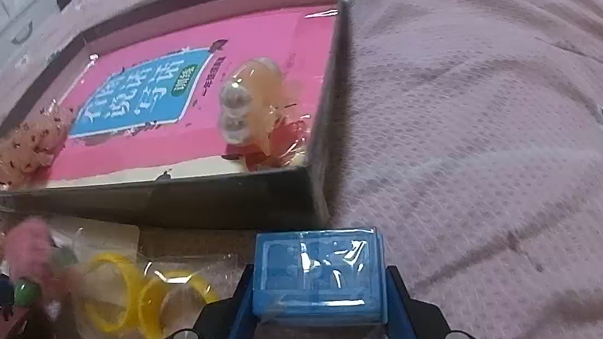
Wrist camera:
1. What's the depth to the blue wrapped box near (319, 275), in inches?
It's 4.1 in away.
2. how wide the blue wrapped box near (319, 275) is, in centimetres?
Maybe 4.2 cm.
